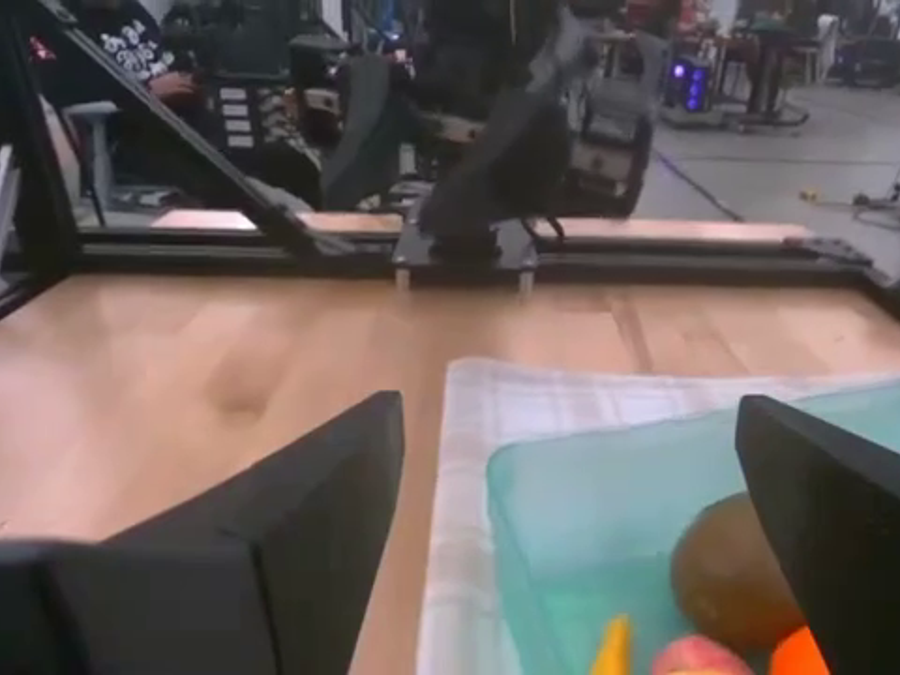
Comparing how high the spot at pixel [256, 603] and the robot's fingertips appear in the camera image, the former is lower.
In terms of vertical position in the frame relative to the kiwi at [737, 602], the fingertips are further up.
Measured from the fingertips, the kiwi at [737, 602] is 140 millimeters away.
